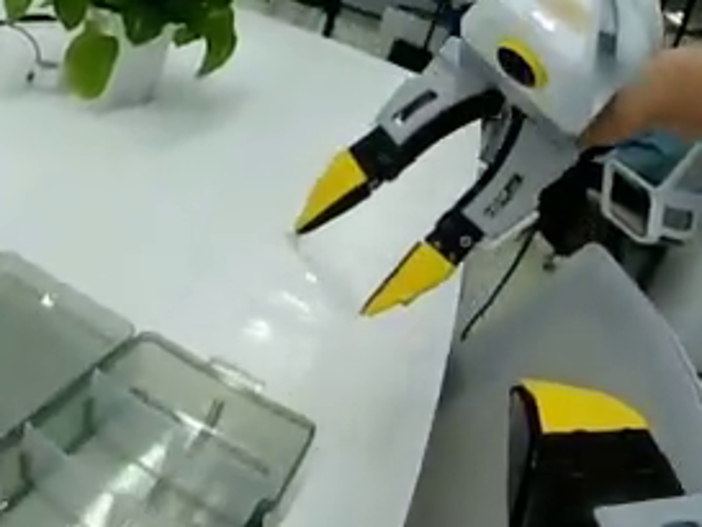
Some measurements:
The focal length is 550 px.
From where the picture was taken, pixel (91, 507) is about 9 in away.
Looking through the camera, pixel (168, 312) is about 15 in away.
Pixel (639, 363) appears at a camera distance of 12 in.
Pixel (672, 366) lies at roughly 11 in from the camera.
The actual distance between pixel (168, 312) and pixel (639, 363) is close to 13 in.
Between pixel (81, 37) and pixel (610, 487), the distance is 26 in.
